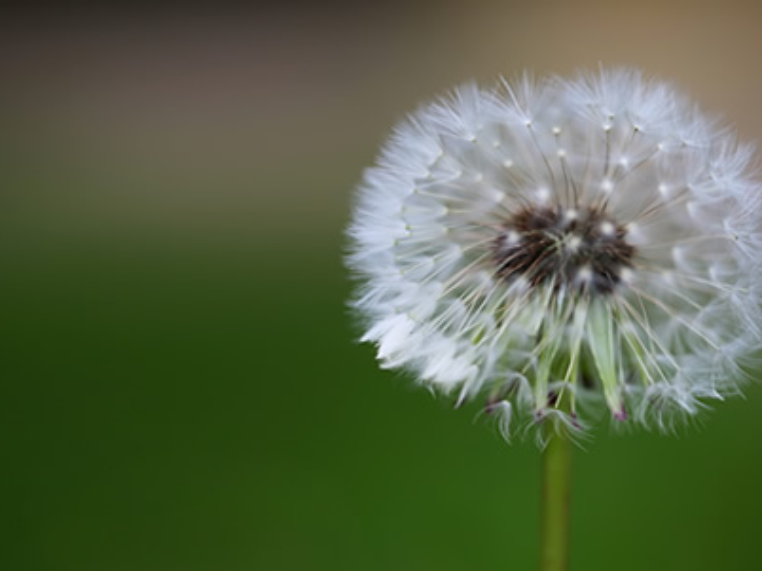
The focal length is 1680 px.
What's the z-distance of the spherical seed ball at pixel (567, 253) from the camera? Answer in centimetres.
roughly 17.2 centimetres
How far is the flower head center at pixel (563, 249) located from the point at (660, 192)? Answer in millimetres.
roughly 16 millimetres
